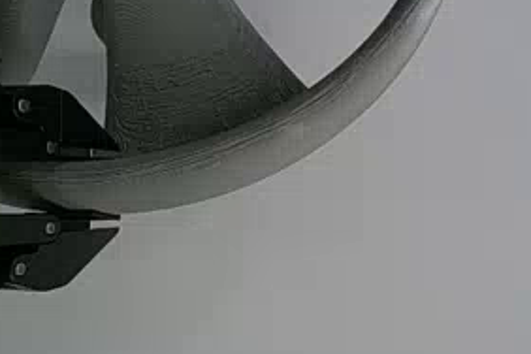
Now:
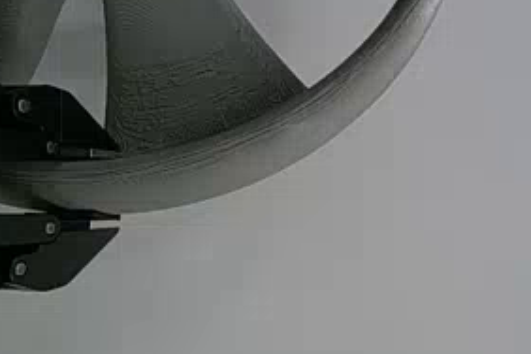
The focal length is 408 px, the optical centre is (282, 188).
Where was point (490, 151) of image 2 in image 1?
[460, 177]
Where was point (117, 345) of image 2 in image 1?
[106, 350]
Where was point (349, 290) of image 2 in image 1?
[322, 305]
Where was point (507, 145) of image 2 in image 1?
[476, 172]
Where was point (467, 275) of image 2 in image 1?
[434, 294]
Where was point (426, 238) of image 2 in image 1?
[396, 258]
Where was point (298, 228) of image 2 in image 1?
[277, 246]
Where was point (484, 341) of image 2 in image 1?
out of view
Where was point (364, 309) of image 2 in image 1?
[336, 323]
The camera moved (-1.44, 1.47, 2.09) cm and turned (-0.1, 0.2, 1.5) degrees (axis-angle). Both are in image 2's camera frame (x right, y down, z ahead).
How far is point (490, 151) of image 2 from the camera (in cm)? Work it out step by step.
In image 1: (460, 177)
Lens distortion: small
Without the rotation = (460, 177) rotated by (0.1, -0.2, -1.5) degrees = (458, 172)
Shift in x = 458 - 490 = -32 px
Pixels from centre = 458 - 282 = 176 px
Depth = (focal length × move right - pixels from centre × move ahead) / shift = (408 × (-1.44) - 176 × 2.09) / (-32) = (-587.52 - 367.84) / (-32) = -955.36 / (-32) = 29.9 cm
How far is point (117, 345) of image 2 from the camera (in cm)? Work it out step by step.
In image 1: (106, 350)
Lens distortion: small
Without the rotation = (106, 350) rotated by (0.1, -0.2, -1.5) degrees = (109, 354)
Shift in y = 354 - 345 = 9 px, too small to triangulate
Depth ≈ 25.7 cm
